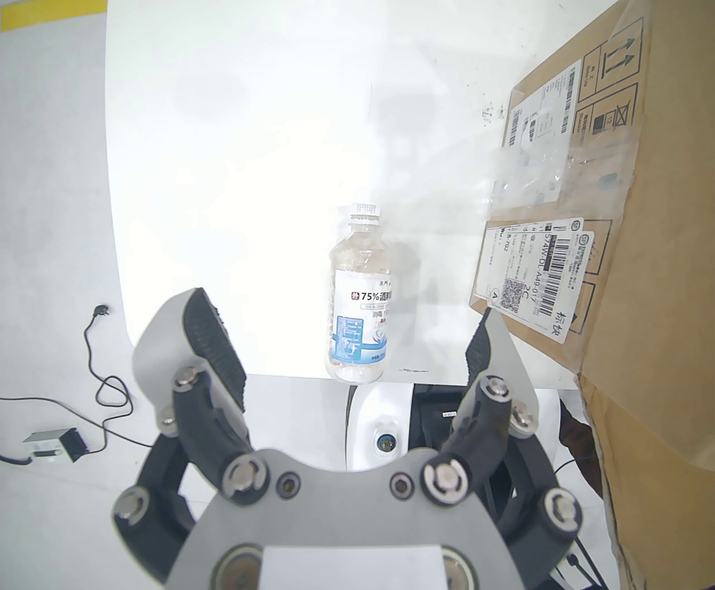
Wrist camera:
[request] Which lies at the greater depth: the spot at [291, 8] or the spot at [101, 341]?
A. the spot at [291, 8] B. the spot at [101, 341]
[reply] B. the spot at [101, 341]
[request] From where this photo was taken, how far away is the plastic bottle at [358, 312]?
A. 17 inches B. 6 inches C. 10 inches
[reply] C. 10 inches
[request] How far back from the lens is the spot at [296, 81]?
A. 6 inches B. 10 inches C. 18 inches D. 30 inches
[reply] B. 10 inches
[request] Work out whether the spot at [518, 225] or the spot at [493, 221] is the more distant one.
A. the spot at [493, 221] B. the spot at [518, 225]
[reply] A. the spot at [493, 221]
